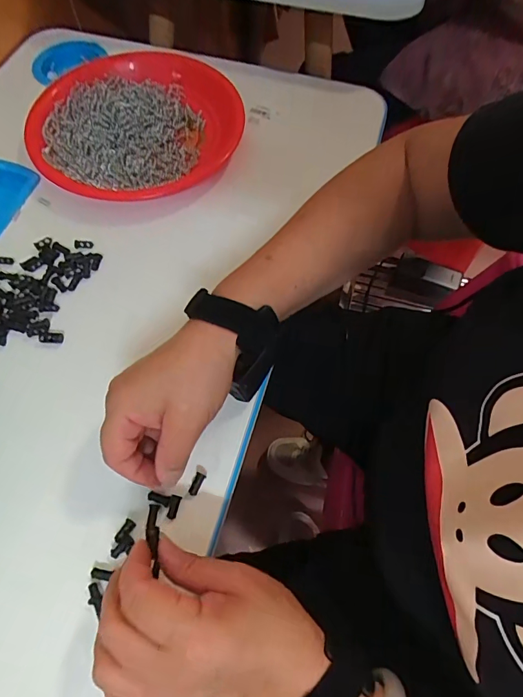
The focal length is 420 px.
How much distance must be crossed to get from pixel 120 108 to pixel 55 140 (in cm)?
7.8

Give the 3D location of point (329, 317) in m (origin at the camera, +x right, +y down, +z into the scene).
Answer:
(0.086, -0.040, 0.535)

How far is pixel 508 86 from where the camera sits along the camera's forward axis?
0.92 metres

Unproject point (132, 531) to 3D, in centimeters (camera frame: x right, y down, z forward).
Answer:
(-9.1, 13.0, 29.9)

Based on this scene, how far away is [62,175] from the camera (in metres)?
0.42

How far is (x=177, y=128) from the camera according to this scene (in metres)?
0.47

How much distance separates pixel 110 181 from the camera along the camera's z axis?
427 mm

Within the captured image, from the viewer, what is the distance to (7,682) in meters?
0.26

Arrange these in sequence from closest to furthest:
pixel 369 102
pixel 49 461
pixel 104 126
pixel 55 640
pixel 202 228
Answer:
1. pixel 55 640
2. pixel 49 461
3. pixel 202 228
4. pixel 104 126
5. pixel 369 102

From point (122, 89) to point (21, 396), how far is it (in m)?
0.39

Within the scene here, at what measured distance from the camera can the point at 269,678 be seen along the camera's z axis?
8.59 inches

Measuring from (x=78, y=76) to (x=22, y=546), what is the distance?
507 mm

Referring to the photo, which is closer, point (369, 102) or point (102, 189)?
point (102, 189)

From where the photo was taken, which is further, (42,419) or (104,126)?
(104,126)

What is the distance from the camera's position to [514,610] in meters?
0.22

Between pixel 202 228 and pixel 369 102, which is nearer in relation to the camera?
pixel 202 228

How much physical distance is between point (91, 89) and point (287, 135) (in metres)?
0.31

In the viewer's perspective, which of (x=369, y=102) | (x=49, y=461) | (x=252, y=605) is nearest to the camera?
(x=252, y=605)

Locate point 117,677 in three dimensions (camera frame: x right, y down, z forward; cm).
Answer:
(-7.6, 17.3, 22.2)

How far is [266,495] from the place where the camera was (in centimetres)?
90.7

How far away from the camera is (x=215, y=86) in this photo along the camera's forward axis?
473 mm

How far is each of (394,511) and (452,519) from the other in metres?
0.23

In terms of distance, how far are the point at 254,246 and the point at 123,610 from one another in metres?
0.32
